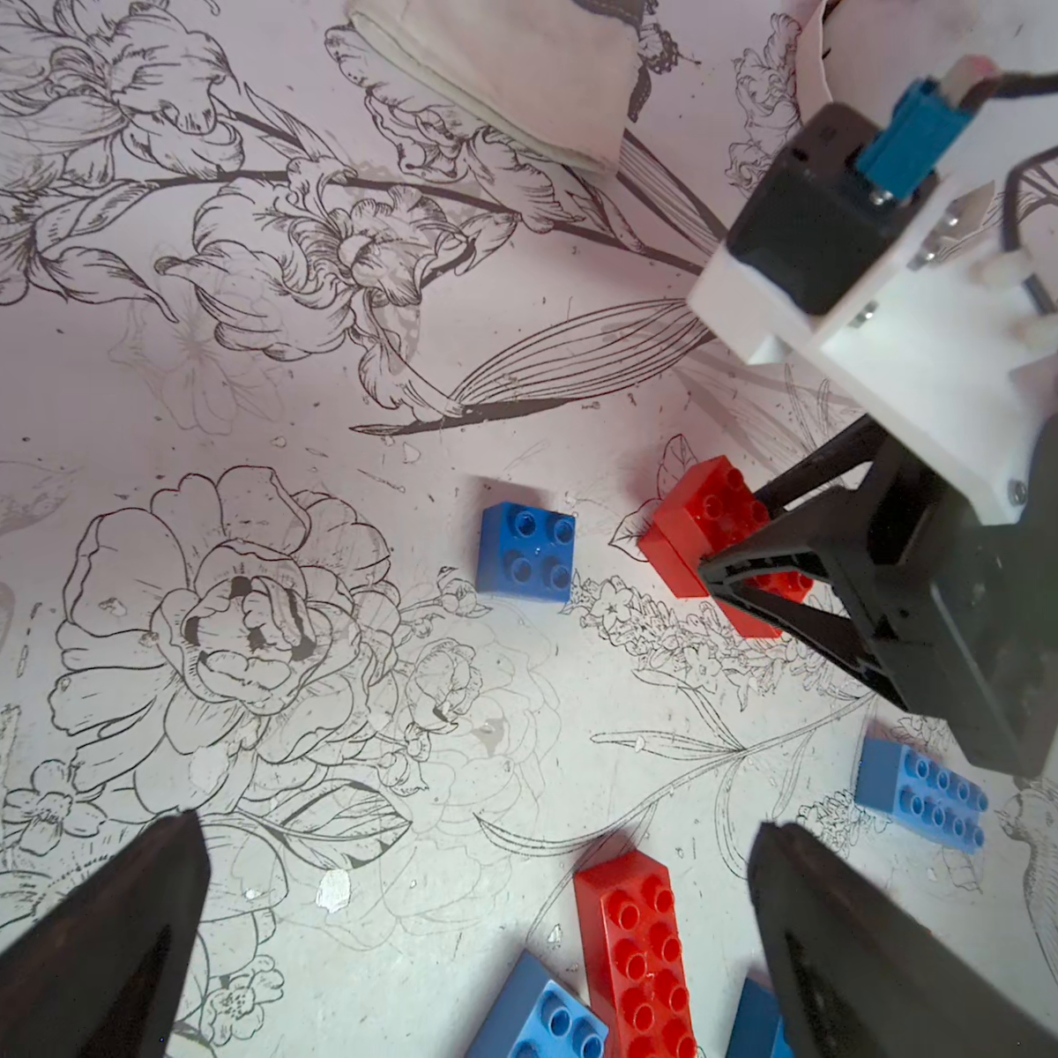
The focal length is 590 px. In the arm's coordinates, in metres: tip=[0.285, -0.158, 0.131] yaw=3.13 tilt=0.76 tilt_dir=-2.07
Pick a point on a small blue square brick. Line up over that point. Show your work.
Small blue square brick: at (525, 563)
Where the gripper would land: (341, 740)
Offset right in the image ≈ 0.059 m
Offset up in the image ≈ 0.057 m
Image right, in the arm's axes = (cos(yaw), sin(yaw)) = (cos(3.13), sin(3.13)) = (-1.000, 0.012)
Image up, in the arm's axes = (-sin(yaw), cos(yaw)) = (-0.012, -1.000)
Move = offset right × image right + offset up × image up = 0.059 × (-1.000, 0.012) + 0.057 × (-0.012, -1.000) = (-0.060, -0.056) m
Goal = tip + move = (0.285, -0.158) + (-0.060, -0.056) = (0.225, -0.214) m
Distance to move = √((-0.060)² + (-0.056)²) = 0.082 m
Lined up already (within 0.02 m)? 0.082 ≥ 0.02, so no
